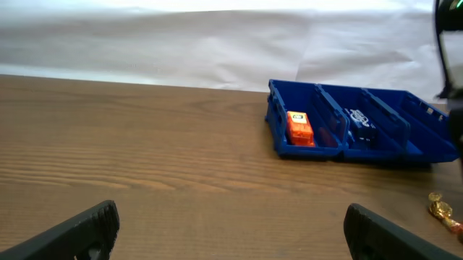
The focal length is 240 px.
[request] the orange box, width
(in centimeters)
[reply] 4.2
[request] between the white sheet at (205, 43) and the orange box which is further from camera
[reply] white sheet
